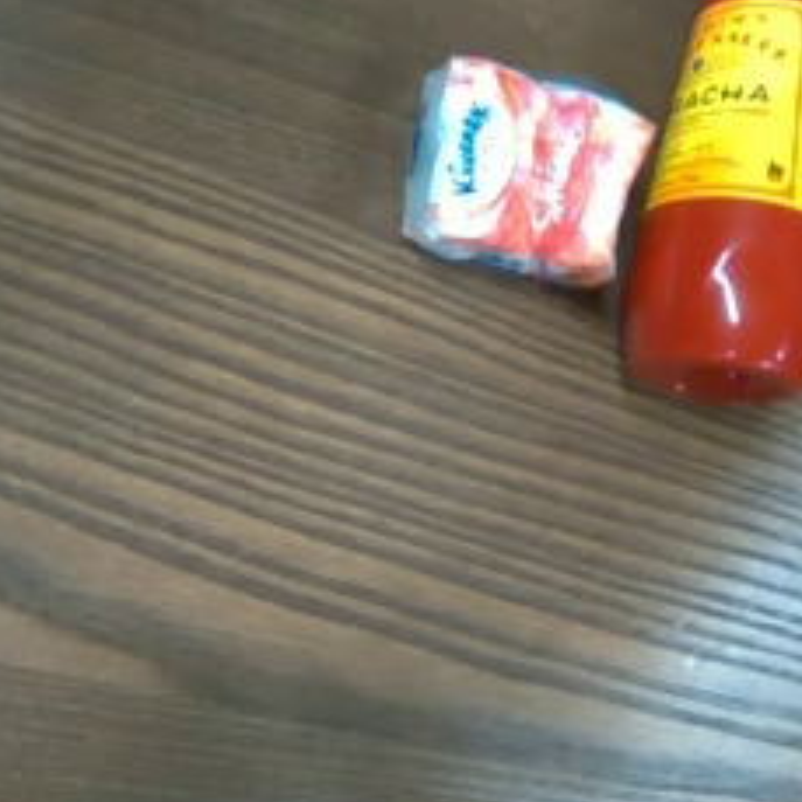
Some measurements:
Verify: width of the package > 11cm? (Y/N)
Answer:
N.
Compute the depth of the bottle near column 726, row 306 in camera coordinates. Measure in cm.
Answer:
Around 33.5cm.
If I'm looking through this camera, how far away is the package, in cm?
Answer:
Around 33.5cm.
